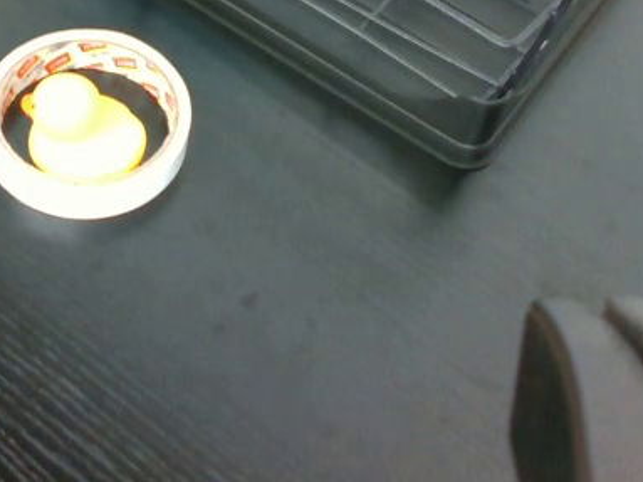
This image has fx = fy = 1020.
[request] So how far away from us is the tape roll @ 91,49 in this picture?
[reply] It's about 0.488 metres away.
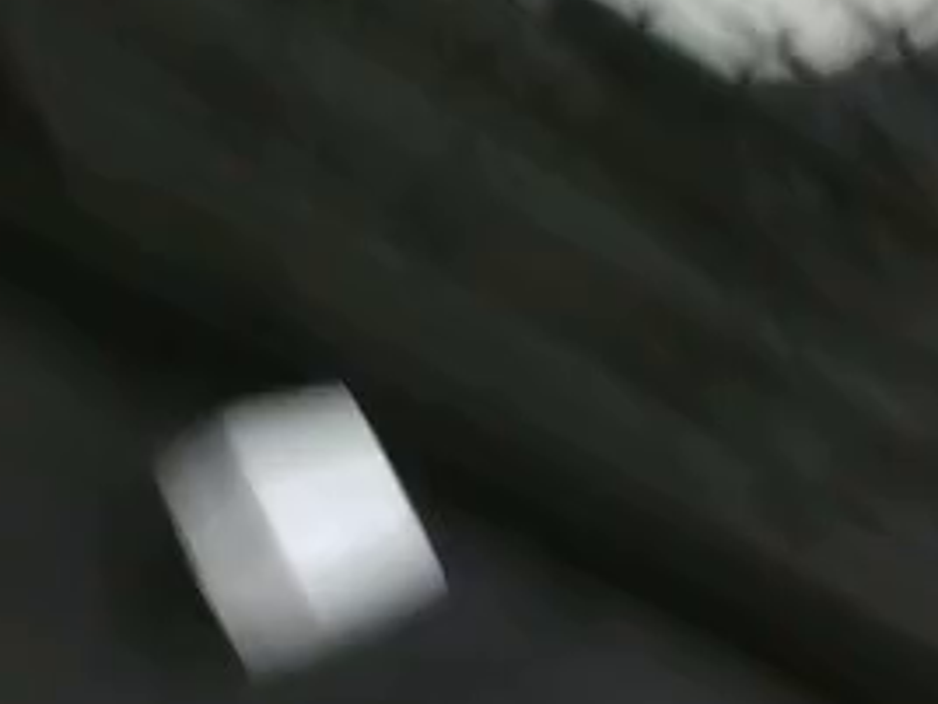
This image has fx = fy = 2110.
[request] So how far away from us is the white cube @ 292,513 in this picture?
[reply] It's about 0.423 metres away.
